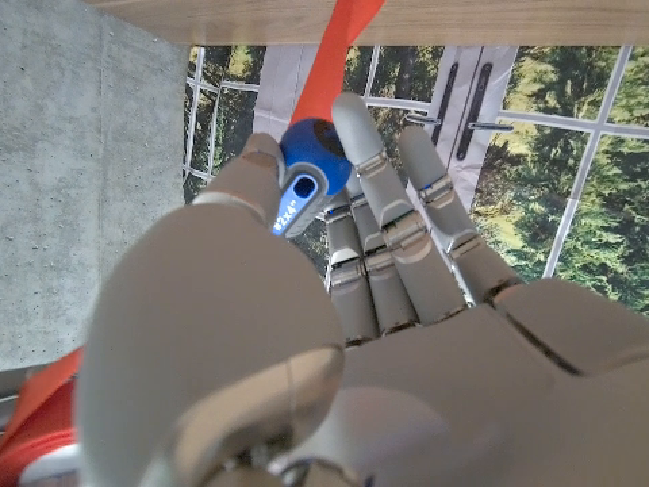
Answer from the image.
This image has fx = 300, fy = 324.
<question>Which lies at a shorter distance from the camera: point column 152, row 218 or point column 565, row 187?</question>
<answer>point column 565, row 187</answer>
<question>Is point column 542, row 177 in front of point column 452, row 122, as seen from the camera?</question>
<answer>Yes</answer>
<question>Distance of point column 642, row 277 from the lens in m?</question>
<answer>0.304</answer>
<question>What depth would a depth sensor at the camera report for point column 173, row 115 in m?</question>
<answer>0.880</answer>
<question>What distance is point column 368, row 99 from the camera at in m?</question>
<answer>0.514</answer>
